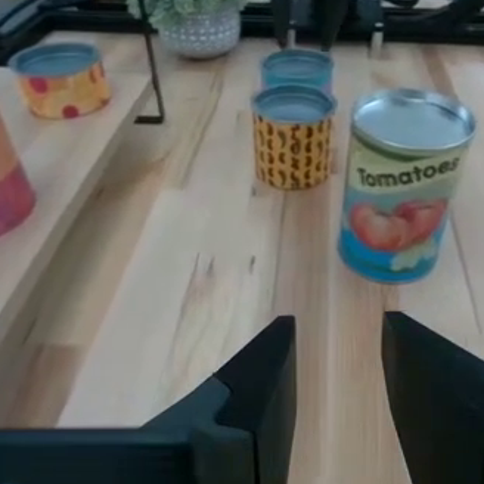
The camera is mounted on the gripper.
> From the tips of the fingers, how far is it to the tomato can at (403, 188) (inches)?
About 6.3 in
